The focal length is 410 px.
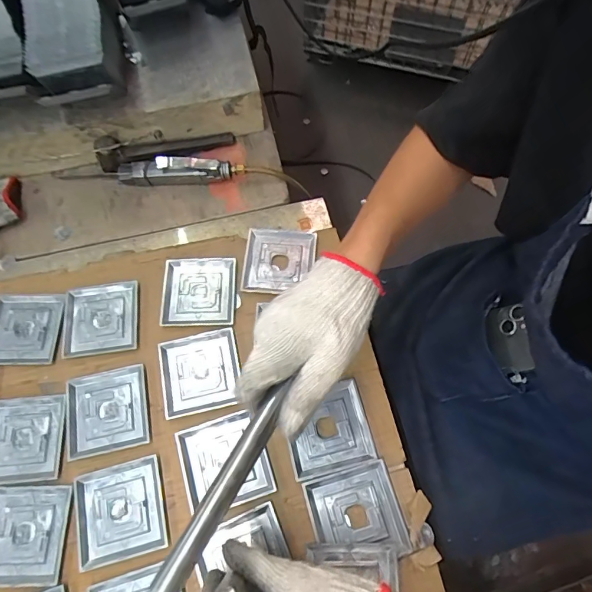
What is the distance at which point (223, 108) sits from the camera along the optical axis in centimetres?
55.1

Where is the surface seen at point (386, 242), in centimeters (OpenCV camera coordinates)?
(7.6, -4.5, 34.2)

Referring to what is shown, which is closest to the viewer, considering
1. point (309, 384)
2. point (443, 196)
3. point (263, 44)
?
point (309, 384)

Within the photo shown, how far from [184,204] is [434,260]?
0.351m

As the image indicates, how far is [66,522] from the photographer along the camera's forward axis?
428 mm

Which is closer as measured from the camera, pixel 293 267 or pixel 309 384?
pixel 309 384

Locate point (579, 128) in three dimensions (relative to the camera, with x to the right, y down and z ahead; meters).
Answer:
(0.201, -0.118, 0.290)

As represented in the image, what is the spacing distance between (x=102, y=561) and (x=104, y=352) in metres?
0.217

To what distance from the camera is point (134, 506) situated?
1.407 ft

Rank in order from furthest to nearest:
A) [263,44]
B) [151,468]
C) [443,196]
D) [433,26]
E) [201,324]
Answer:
[433,26]
[263,44]
[201,324]
[151,468]
[443,196]

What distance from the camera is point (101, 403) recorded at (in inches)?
18.45

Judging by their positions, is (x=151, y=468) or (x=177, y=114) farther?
(x=177, y=114)

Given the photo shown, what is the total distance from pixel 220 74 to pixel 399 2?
0.955 metres

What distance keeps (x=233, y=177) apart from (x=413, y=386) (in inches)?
14.39

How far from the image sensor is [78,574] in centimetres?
40.9

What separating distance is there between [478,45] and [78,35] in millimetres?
1186

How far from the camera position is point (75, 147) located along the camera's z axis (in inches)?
22.74

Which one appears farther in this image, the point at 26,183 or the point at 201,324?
the point at 26,183

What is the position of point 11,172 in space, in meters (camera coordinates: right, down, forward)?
(-0.408, -0.177, 0.587)

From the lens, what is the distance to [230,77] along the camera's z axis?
55.0 centimetres

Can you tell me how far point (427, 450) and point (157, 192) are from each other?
0.485m

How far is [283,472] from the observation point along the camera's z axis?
43.6cm

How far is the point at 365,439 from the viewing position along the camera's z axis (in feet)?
1.455
